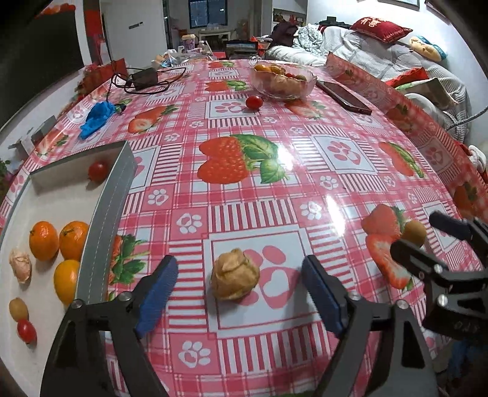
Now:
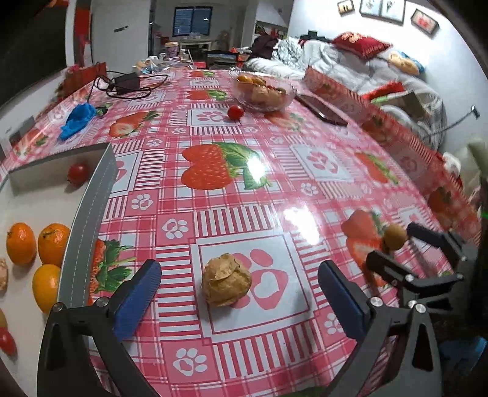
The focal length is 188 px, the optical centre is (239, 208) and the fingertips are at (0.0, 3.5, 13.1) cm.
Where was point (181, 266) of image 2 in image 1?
[193, 261]
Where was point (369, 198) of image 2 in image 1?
[393, 191]
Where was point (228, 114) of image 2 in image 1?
[247, 104]
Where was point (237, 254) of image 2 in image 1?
[249, 250]
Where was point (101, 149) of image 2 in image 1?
[118, 147]
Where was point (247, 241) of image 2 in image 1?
[260, 237]
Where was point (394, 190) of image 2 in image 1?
[420, 183]
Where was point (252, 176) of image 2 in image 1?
[269, 169]
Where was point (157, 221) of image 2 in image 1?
[171, 215]
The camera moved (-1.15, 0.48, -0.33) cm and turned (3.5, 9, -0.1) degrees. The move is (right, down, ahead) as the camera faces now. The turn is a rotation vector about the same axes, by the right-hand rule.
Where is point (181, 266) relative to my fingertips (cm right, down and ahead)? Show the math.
Same point in image 1: (193, 261)
Lens distortion: small
With the camera's turn undone = (193, 261) rotated by (-3.5, -9, 0.1) degrees = (159, 277)
Disparity in x = 159 - 181 = -22 px
Pixels from centre = 159 - 239 = -80 px
Depth = (focal length * move right - pixels from centre * move ahead) / disparity = (188 * (-1.15) - (-80) * (-0.33)) / (-22) = (-216.2 - 26.4) / (-22) = -242.6 / (-22) = 11.0 cm
Right of the camera ≈ -3.6 cm
Down from the camera ≈ 3.6 cm
From the fingertips = (right, down, depth) - fingertips = (-3.6, 3.6, 11.0) - (0.0, 3.5, 13.1) = (-3.6, 0.1, -2.1) cm
Between the fingers? maybe
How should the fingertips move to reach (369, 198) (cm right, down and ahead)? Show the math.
Same point in image 1: (393, 191)
Lens distortion: too large to triangulate
Depth ≈ 19.0 cm
Right of the camera ≈ 16.0 cm
Down from the camera ≈ -1.3 cm
From the fingertips = (right, down, depth) - fingertips = (16.0, -1.3, 19.0) - (0.0, 3.5, 13.1) = (16.0, -4.8, 5.9) cm
Between the fingers? no
